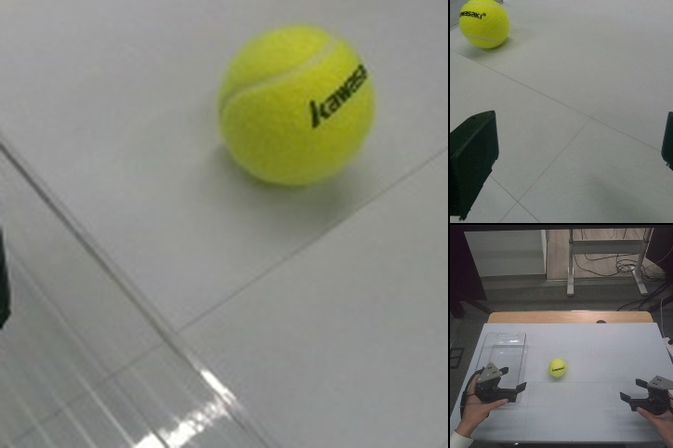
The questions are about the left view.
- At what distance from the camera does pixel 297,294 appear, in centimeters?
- 23.6cm
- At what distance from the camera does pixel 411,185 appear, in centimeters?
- 28.2cm
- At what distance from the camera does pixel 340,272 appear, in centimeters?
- 24.5cm
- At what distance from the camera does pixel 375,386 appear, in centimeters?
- 21.3cm
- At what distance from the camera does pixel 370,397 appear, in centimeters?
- 21.0cm
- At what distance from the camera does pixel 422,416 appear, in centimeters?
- 20.7cm
